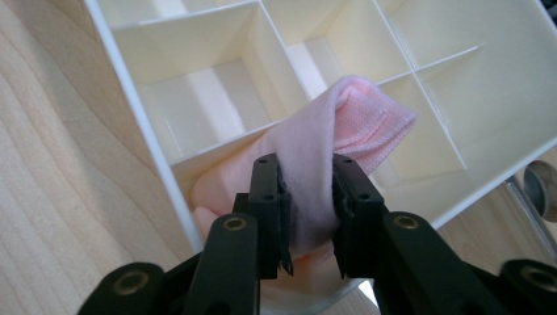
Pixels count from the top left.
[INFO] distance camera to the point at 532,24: 14.9 cm.
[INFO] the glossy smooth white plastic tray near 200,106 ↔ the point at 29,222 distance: 9.4 cm.
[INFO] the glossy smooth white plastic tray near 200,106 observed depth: 15.9 cm.
